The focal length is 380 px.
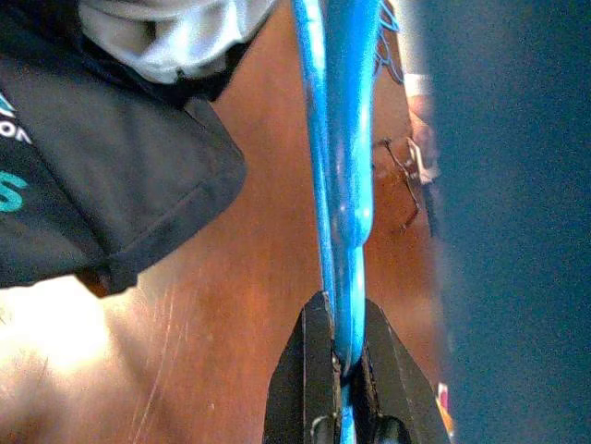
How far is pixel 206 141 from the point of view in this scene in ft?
0.937

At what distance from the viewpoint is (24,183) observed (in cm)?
20.1

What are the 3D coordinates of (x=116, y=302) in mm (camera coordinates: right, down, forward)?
(-113, 55, 237)

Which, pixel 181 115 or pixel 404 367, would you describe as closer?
pixel 404 367

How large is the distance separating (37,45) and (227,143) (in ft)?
0.443

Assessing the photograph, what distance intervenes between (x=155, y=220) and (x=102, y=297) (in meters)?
0.058

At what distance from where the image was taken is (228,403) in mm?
264

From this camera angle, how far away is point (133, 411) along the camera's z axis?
0.728 ft

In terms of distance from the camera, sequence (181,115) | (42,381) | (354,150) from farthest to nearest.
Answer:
(181,115) > (42,381) > (354,150)

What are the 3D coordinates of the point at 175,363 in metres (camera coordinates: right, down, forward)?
(-0.079, 0.098, 0.249)

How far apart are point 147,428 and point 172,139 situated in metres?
0.188

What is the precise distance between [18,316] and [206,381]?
121 mm

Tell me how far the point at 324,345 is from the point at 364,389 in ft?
0.037

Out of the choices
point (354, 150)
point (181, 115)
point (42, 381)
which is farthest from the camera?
point (181, 115)

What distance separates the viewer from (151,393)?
0.232 meters

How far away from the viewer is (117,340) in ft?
0.752

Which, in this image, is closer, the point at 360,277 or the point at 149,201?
the point at 360,277

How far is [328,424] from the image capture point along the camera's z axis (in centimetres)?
6.6

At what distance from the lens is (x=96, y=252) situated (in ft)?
0.686

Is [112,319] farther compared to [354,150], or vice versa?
[112,319]

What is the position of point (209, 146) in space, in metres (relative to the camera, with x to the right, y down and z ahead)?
(-0.065, -0.053, 0.286)

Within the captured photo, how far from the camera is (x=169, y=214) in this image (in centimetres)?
24.4
